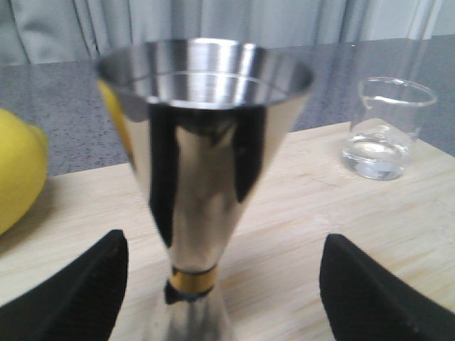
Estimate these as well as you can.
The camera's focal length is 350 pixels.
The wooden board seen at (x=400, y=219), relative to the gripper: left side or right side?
Right
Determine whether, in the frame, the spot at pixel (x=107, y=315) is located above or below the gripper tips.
Below
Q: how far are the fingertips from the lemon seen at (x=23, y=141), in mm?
115 mm
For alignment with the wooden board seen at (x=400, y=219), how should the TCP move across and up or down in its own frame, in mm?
Right: 107 mm; down: 41 mm
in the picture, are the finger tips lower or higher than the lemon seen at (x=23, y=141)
Lower
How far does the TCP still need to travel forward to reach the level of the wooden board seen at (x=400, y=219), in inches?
4 in
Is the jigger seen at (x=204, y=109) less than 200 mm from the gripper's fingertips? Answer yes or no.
Yes
